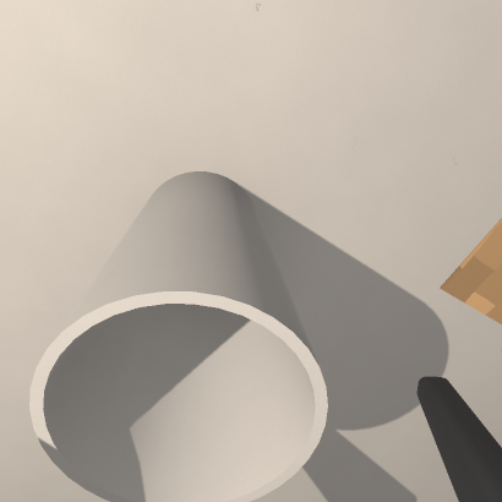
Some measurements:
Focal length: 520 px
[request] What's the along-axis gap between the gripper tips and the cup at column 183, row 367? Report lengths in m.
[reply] 0.047 m forward.
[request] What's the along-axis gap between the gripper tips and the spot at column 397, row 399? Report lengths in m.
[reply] 0.108 m forward.
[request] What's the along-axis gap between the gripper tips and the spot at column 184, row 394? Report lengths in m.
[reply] 0.036 m forward.
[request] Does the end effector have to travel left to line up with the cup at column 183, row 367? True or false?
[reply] True
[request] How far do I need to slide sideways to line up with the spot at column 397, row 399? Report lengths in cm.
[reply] 8.8 cm right, more or less.
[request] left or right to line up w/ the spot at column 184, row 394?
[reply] I'm going with left.
